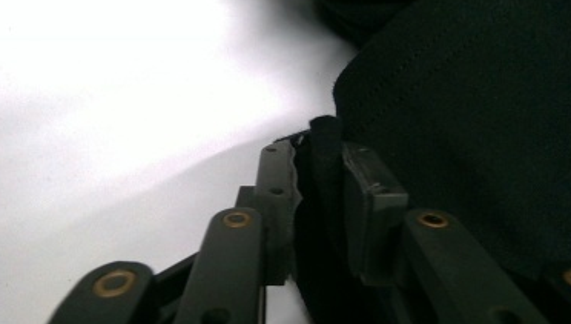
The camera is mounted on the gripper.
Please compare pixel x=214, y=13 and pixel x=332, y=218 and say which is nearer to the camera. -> It looks like pixel x=332, y=218 is nearer.
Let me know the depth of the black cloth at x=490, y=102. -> I'd estimate 11.0 cm.
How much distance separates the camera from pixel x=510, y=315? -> I'd estimate 4.6 cm.
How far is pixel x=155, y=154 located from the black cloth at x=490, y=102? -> Close to 11.4 cm.
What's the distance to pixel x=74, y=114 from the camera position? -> Estimated at 11.2 cm.
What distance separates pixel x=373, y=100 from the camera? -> 10.7 cm, roughly.
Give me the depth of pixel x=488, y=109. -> Looks like 11.0 cm.
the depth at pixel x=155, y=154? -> Maybe 11.3 cm.
